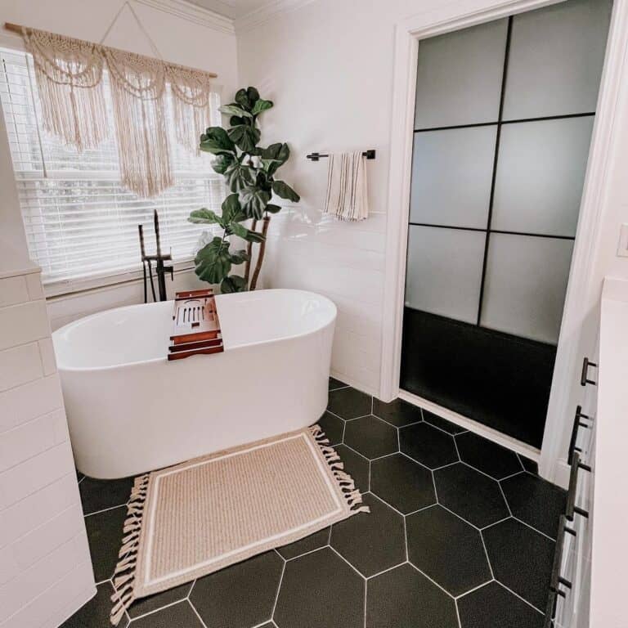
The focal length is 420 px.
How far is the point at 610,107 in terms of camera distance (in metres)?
1.64

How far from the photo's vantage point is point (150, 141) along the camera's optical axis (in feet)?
9.53

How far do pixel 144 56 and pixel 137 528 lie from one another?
2.82m

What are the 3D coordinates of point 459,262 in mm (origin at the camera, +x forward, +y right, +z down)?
(2449, 849, -299)

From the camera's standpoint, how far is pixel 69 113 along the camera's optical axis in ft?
8.20

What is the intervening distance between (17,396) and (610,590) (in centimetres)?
142

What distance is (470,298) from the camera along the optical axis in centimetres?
244

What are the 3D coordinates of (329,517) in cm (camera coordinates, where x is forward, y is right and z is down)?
(190, 7, 92)

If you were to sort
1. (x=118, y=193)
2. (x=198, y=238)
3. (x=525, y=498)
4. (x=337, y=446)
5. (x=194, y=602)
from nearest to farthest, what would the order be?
(x=194, y=602) < (x=525, y=498) < (x=337, y=446) < (x=118, y=193) < (x=198, y=238)

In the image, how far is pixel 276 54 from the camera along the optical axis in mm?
3002

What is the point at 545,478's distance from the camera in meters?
2.12

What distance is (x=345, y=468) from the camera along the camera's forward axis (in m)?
2.21

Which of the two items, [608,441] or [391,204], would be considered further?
[391,204]

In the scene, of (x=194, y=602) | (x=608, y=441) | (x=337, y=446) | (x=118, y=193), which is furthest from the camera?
(x=118, y=193)

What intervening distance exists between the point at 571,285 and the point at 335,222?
1.51m

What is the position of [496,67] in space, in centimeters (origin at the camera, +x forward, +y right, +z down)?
(210, 92, -124)

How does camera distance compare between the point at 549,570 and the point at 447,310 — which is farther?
the point at 447,310

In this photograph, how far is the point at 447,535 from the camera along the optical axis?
1.80 m

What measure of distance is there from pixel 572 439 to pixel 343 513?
1.09 meters

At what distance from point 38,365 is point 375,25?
7.97 feet

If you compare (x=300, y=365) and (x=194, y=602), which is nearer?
(x=194, y=602)

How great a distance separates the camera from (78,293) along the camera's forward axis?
9.09 ft

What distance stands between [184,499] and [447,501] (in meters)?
1.25
